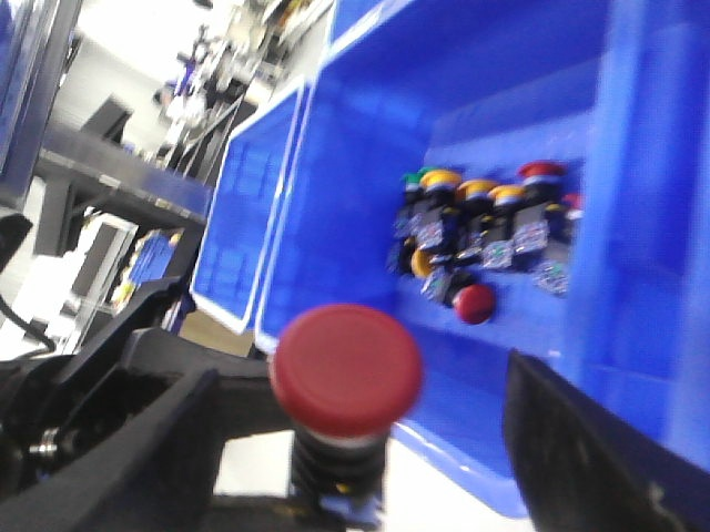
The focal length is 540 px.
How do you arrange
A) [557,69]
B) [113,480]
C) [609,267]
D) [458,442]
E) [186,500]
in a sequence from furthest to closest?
[557,69] > [458,442] > [609,267] > [186,500] > [113,480]

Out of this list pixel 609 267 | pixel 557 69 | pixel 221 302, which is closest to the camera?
pixel 609 267

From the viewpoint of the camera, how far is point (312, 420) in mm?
123

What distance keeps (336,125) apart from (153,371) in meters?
0.473

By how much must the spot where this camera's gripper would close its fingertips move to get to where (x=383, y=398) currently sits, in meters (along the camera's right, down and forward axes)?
(0.004, 0.001, 0.008)

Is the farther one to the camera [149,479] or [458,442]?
[458,442]

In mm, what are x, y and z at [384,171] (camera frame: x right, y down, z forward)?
(39, -97, 645)

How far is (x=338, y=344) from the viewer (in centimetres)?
13.5

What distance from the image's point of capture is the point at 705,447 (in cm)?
16.6

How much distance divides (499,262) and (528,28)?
0.191 metres

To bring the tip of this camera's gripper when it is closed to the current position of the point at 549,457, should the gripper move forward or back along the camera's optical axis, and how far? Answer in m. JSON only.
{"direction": "back", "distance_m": 0.023}

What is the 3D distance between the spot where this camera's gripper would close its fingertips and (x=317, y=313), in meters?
0.032

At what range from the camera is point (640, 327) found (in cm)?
22.9

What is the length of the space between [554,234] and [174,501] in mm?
391

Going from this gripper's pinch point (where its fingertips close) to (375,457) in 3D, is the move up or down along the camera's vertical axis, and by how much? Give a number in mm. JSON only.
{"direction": "down", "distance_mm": 22}

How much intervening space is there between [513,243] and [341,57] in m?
0.262

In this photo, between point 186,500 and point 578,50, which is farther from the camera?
point 578,50

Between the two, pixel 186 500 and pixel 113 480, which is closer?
pixel 113 480

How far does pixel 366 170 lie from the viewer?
635 millimetres

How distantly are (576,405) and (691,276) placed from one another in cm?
12.1

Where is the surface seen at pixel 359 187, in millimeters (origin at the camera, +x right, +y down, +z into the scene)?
(10, -76, 632)

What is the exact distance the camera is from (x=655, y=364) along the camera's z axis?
9.26 inches

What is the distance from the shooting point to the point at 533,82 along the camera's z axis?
20.64 inches

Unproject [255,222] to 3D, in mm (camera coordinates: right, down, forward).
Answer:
(-184, -60, 1045)

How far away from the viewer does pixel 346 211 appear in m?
0.625

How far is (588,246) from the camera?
0.741 ft

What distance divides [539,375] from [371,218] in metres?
0.540
